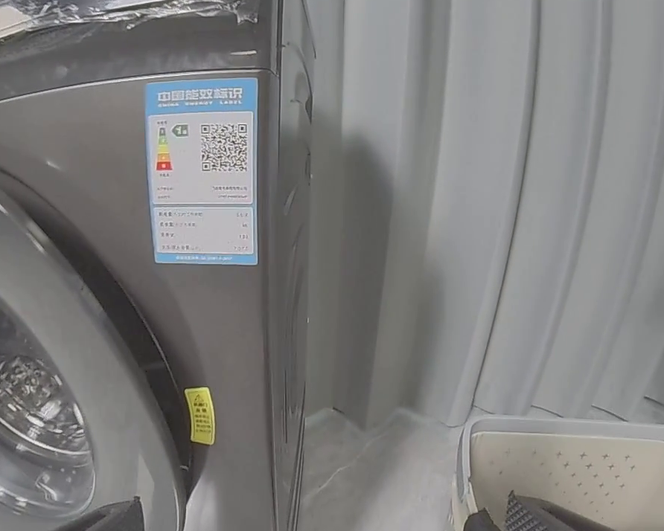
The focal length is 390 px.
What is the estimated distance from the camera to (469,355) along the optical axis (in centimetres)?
85.7

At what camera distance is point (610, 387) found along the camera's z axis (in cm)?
95.6

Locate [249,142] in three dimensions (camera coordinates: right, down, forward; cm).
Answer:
(-4.6, -6.9, 21.2)

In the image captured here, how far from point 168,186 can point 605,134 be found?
0.961 meters

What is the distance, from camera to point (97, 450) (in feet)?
0.809

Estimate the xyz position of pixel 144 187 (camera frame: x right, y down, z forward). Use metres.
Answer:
(-0.111, -0.048, 0.218)

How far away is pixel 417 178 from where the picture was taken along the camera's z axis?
76.7 centimetres

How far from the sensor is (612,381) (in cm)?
95.1

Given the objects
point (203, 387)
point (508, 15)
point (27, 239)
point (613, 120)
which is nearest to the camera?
point (27, 239)

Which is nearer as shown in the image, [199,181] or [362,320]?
[199,181]

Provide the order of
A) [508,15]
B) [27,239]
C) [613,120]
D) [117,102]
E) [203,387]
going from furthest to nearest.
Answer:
1. [613,120]
2. [508,15]
3. [203,387]
4. [117,102]
5. [27,239]

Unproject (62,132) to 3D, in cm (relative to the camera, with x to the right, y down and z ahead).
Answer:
(-16.5, -8.7, 20.6)

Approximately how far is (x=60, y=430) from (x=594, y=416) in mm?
1285

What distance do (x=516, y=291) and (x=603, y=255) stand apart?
0.791 feet

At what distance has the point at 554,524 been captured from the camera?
0.233ft

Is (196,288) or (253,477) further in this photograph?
(253,477)

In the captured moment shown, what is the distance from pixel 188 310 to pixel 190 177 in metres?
0.086

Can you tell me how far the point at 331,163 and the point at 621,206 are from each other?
2.226ft

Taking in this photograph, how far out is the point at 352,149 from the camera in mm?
784

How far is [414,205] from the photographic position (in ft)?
2.580

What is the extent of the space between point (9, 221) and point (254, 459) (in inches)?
9.47

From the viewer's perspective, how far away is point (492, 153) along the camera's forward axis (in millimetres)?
744

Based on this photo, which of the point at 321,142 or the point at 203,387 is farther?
the point at 321,142
